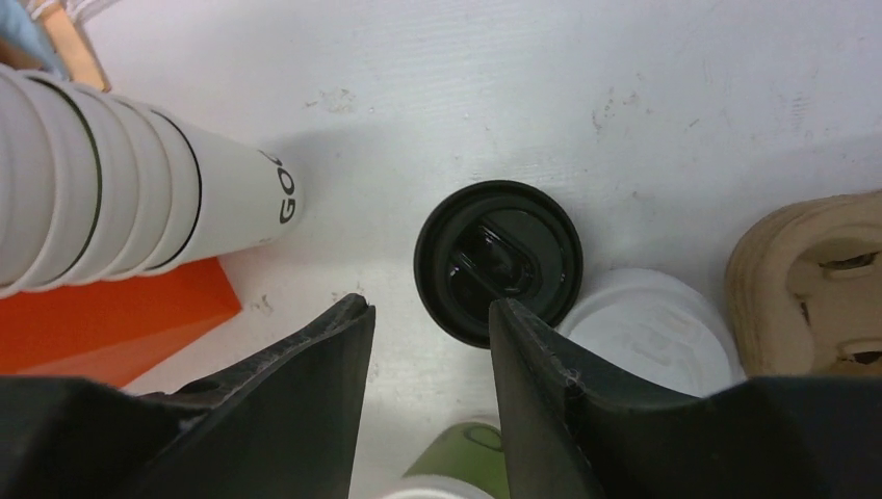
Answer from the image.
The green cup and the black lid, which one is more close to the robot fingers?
black lid

